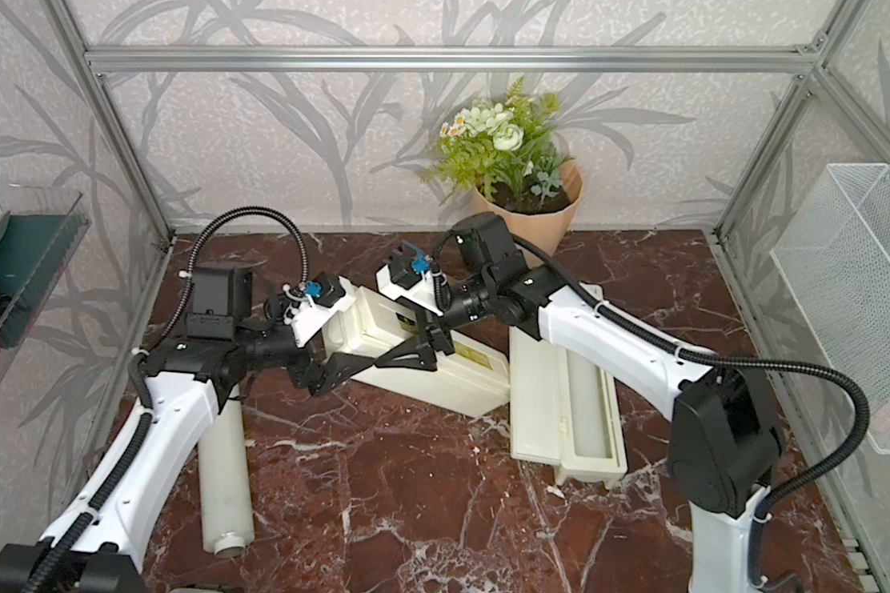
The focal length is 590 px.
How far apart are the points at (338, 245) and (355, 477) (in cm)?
49.1
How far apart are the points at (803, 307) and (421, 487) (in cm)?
61.7
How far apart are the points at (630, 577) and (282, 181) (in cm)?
90.9
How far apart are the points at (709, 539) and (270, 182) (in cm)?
95.0
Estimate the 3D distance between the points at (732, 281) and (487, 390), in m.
0.625
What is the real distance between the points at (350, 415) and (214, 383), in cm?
43.0
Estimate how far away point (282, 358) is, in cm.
69.1
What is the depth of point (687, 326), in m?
1.078
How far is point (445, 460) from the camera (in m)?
0.919
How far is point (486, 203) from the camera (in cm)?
102.3
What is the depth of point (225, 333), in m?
0.630
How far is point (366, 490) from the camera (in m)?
0.889
